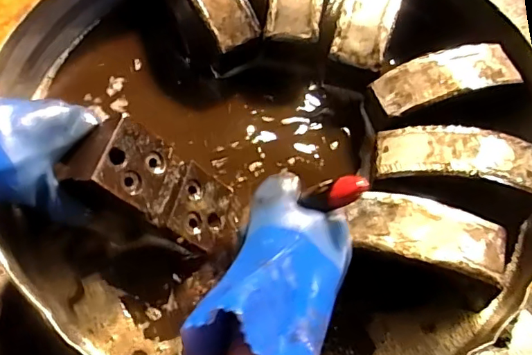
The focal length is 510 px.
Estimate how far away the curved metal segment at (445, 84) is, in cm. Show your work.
Endpoints: (374, 95), (509, 59)
Actual size ≈ 14.6 cm
Size in pixels = √((509 − 374)² + (95 − 59)²) = 140 px
Distance from the camera = focal length × actual size / size in pixels = 510 × 14.6 / 140 = 53.2 cm
